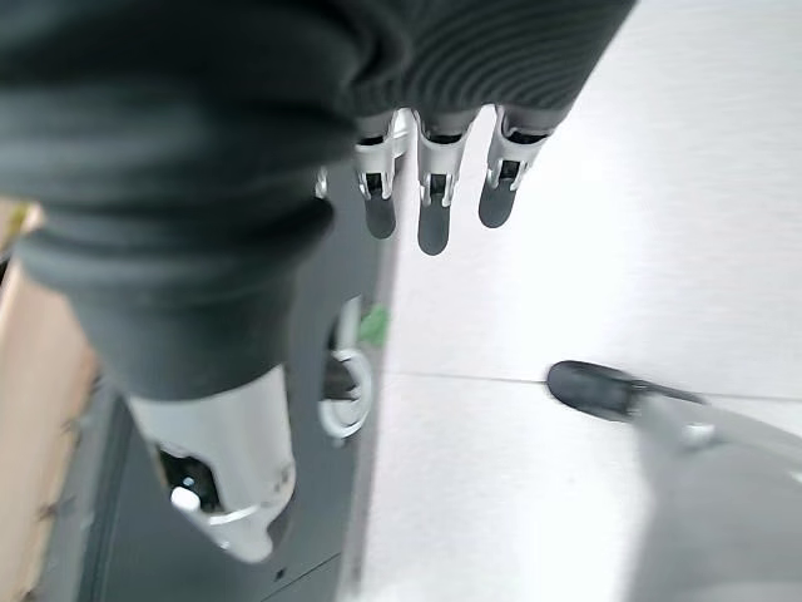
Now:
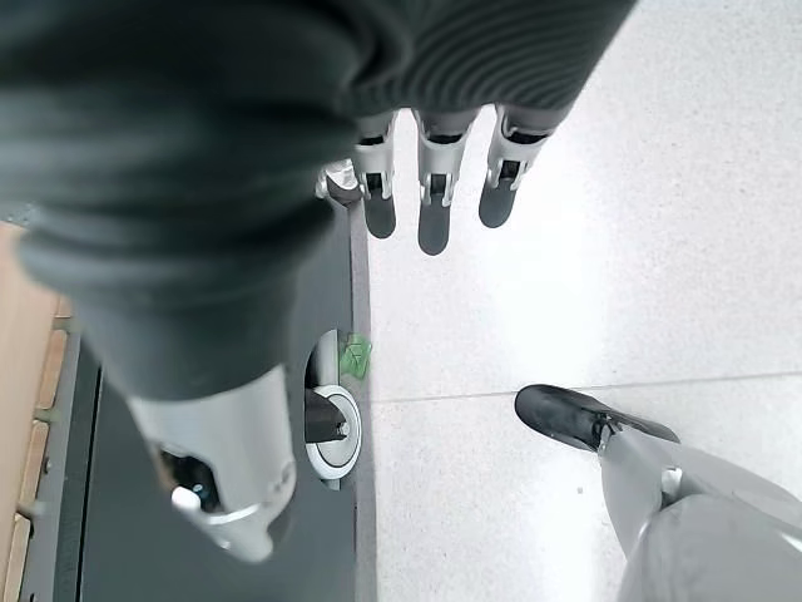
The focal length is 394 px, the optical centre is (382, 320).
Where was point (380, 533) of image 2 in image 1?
[376, 493]
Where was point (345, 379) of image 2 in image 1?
[363, 344]
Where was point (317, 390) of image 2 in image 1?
[335, 353]
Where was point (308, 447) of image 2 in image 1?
[320, 405]
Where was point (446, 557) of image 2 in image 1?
[437, 522]
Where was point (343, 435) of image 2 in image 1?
[354, 398]
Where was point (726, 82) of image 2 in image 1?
[778, 102]
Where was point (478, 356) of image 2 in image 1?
[493, 340]
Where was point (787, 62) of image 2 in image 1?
out of view
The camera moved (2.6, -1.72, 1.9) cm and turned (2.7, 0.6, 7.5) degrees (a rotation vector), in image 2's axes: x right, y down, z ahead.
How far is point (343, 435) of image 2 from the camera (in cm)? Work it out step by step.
In image 1: (354, 398)
Lens distortion: small
With the camera's turn undone = (354, 398) rotated by (-2.7, -0.6, -7.5) degrees = (361, 421)
Disparity in x = 361 - 343 = 18 px
Pixels from centre = 361 - 382 = -21 px
Depth = (focal length · move right - pixels from centre · move ahead) / disparity = (394 · 2.6 - (-21) · 1.9) / 18 = (1024.4 - (-39.9)) / 18 = 1064.3 / 18 = 59.1 cm
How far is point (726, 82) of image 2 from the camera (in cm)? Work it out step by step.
In image 1: (778, 102)
Lens distortion: small
With the camera's turn undone = (778, 102) rotated by (-2.7, -0.6, -7.5) degrees = (730, 80)
Disparity in x = 730 - 726 = 4 px, too small to triangulate
Depth by eye ≈ 52.0 cm
